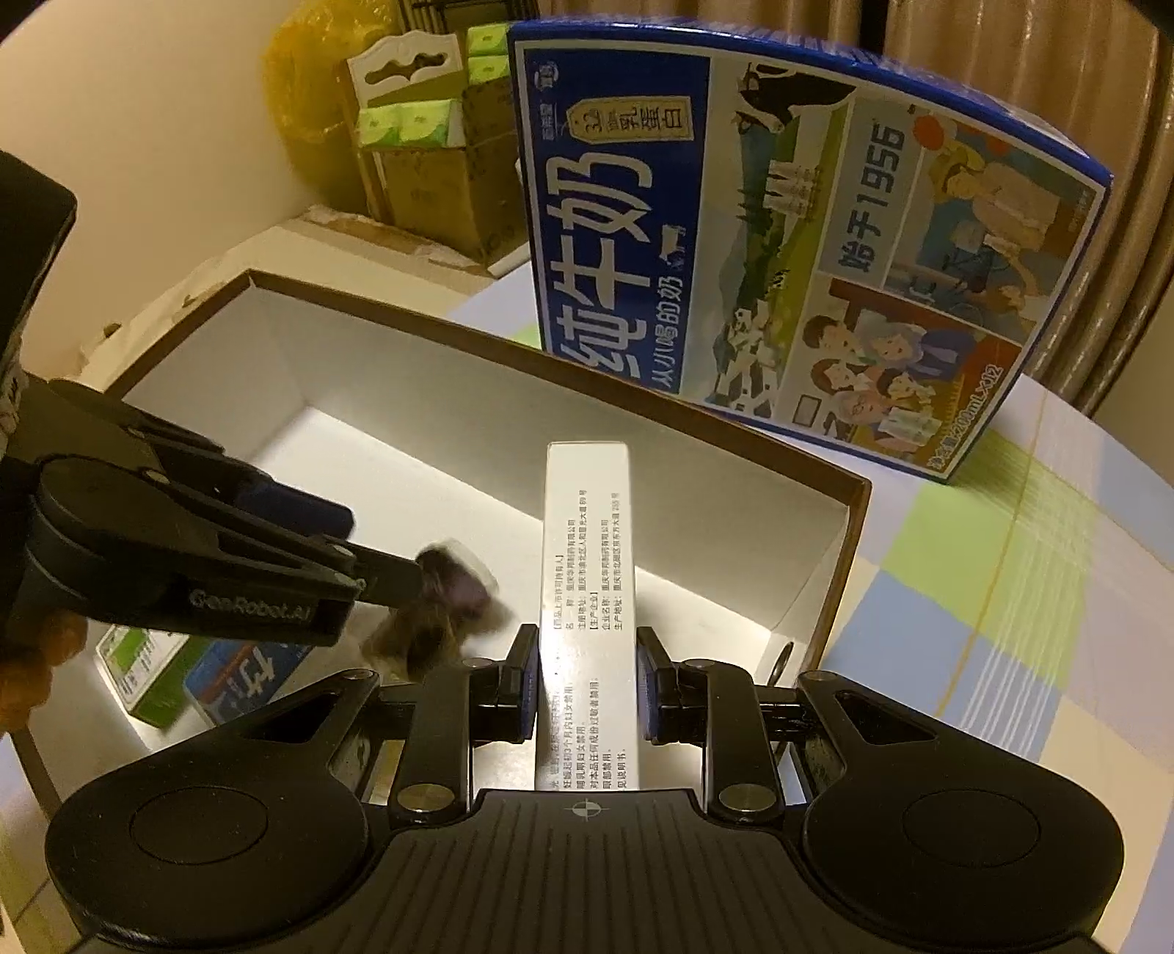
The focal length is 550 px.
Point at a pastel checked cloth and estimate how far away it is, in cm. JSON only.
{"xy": [991, 588], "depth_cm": 25.7}
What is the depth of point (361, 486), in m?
0.311
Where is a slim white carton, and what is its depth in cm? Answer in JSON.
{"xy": [588, 580], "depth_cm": 13.6}
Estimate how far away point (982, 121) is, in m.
0.134
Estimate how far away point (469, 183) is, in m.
0.897
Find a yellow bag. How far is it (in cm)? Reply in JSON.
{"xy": [321, 97], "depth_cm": 93.6}
